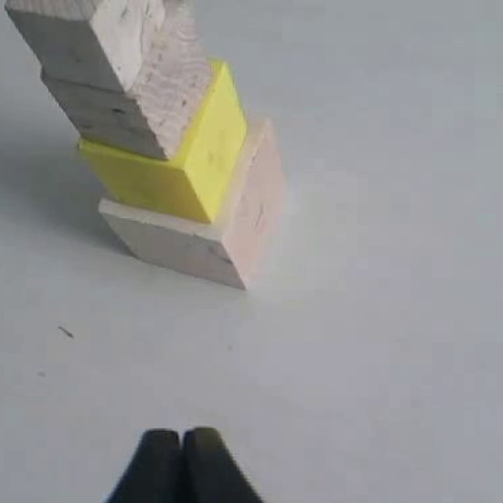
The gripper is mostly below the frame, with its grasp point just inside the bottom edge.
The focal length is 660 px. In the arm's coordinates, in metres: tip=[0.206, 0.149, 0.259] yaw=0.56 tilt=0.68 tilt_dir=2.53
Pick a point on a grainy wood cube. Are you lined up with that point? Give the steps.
Grainy wood cube: pixel (143, 121)
Spot straight below the gripper: (311, 478)
Gap right in the picture ≈ -0.049 m
Gap up in the picture ≈ 0.143 m
Picture right, in the arm's axes = (cos(yaw), sin(yaw)) = (cos(0.56), sin(0.56)) = (0.847, 0.531)
Picture up, in the arm's axes = (-sin(yaw), cos(yaw)) = (-0.531, 0.847)
Move = gap right × picture right + gap up × picture up = -0.049 × (0.847, 0.531) + 0.143 × (-0.531, 0.847) = (-0.117, 0.095) m
New position = tip + move = (0.206, 0.149) + (-0.117, 0.095) = (0.089, 0.244) m
Distance to move = √((-0.117)² + 0.095²) = 0.151 m
Lined up (within 0.02 m)? 0.151 ≥ 0.02, so no
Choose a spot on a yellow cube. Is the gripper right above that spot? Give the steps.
Yellow cube: pixel (185, 186)
Spot straight below the gripper: (311, 478)
Gap right in the picture ≈ -0.044 m
Gap up in the picture ≈ 0.136 m
Picture right, in the arm's axes = (cos(yaw), sin(yaw)) = (cos(0.56), sin(0.56)) = (0.847, 0.531)
Picture up, in the arm's axes = (-sin(yaw), cos(yaw)) = (-0.531, 0.847)
Move = gap right × picture right + gap up × picture up = -0.044 × (0.847, 0.531) + 0.136 × (-0.531, 0.847) = (-0.109, 0.092) m
New position = tip + move = (0.206, 0.149) + (-0.109, 0.092) = (0.097, 0.241) m
Distance to move = √((-0.109)² + 0.092²) = 0.143 m
Lined up (within 0.02 m)? 0.143 ≥ 0.02, so no
